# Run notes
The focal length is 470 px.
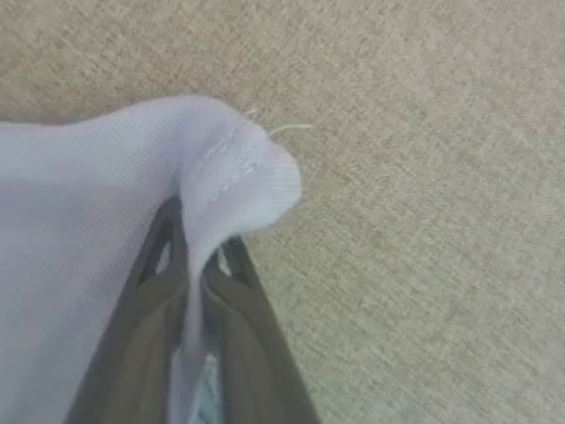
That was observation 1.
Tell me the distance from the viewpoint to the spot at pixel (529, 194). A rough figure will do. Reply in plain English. Roughly 15 cm from the viewpoint.
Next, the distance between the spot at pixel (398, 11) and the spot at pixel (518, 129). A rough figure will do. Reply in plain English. My estimate is 5 cm.
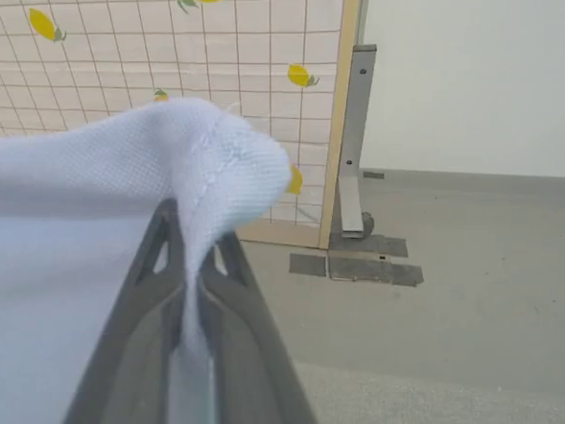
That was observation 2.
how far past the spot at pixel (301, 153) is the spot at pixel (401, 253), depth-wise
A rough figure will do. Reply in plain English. The spot at pixel (401, 253) sits 20 cm further back.
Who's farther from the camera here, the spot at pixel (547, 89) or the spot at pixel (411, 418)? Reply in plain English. The spot at pixel (547, 89) is the more distant one.
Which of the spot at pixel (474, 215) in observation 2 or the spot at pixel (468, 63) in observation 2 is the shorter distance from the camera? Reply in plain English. the spot at pixel (468, 63) in observation 2
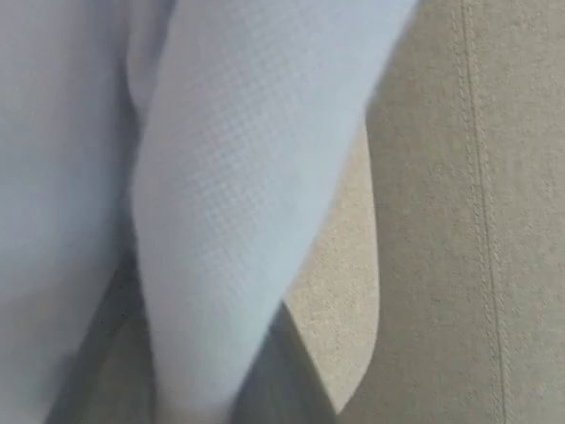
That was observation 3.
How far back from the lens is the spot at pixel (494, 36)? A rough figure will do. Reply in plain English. About 28 cm from the camera.
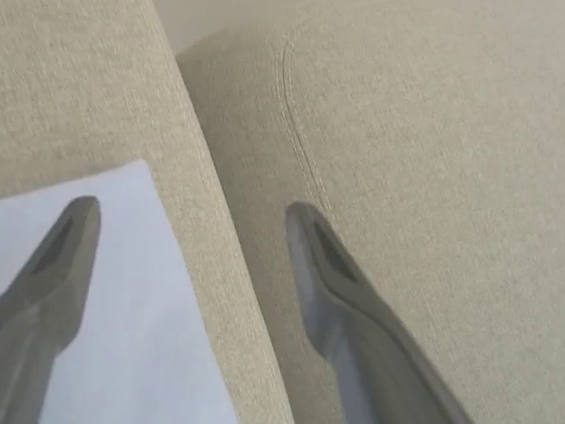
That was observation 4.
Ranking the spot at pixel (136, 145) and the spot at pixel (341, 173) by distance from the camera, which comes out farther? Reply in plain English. The spot at pixel (341, 173) is farther.
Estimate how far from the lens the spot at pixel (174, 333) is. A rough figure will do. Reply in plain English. The spot at pixel (174, 333) sits about 22 cm away.
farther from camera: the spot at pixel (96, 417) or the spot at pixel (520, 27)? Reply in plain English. The spot at pixel (520, 27) is the more distant one.
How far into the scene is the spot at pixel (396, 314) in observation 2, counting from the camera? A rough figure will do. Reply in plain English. Close to 94 cm.
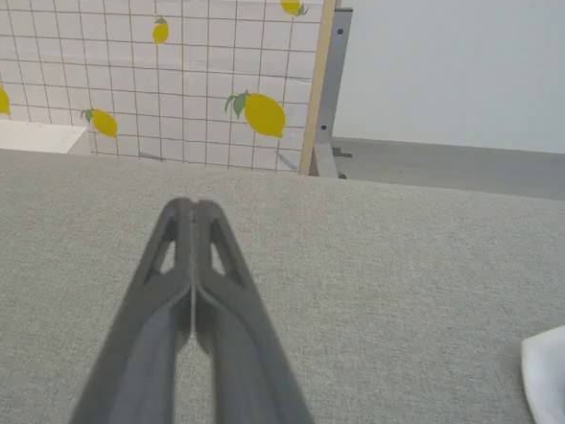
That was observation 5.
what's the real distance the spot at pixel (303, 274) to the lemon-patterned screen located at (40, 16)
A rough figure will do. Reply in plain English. Around 79 cm.
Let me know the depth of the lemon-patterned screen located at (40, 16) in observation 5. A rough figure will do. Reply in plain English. Roughly 82 cm from the viewpoint.
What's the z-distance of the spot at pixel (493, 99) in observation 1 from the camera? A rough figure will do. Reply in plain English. Maybe 15 cm.
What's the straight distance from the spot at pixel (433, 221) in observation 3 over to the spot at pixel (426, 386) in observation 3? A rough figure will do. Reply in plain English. It's about 10 cm.
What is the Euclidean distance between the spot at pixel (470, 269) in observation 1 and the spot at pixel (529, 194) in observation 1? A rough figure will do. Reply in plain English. ~3 cm
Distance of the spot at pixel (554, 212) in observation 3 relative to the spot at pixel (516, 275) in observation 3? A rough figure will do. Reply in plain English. Roughly 4 cm in a straight line.
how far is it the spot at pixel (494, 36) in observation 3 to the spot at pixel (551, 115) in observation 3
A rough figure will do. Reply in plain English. ~6 cm
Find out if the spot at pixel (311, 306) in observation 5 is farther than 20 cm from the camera yes
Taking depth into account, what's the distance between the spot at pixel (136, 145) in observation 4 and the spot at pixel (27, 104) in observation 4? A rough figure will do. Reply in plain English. The distance is about 6 cm.
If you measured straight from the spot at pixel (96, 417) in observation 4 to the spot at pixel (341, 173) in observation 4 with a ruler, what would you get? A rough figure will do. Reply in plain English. It's about 21 cm.
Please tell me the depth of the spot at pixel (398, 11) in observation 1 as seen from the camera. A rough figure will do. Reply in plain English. Close to 13 cm.
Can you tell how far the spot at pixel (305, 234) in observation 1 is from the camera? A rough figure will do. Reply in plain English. It's about 13 cm away.
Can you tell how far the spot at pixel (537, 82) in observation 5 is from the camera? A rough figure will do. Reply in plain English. It's about 110 cm away.
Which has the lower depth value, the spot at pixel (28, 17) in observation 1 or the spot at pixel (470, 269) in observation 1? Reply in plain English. Going with the spot at pixel (28, 17) in observation 1.
